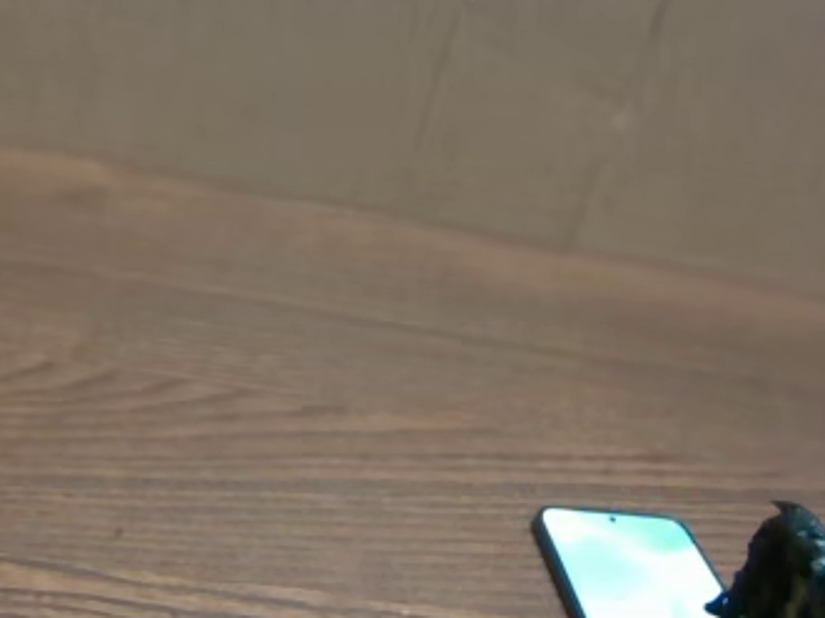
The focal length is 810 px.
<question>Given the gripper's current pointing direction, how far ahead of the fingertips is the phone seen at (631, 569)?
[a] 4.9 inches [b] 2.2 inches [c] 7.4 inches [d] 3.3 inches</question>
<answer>[c]</answer>
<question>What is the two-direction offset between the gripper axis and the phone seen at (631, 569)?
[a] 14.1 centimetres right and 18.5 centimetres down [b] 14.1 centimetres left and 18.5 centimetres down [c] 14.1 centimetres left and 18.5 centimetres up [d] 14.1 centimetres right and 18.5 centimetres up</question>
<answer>[a]</answer>
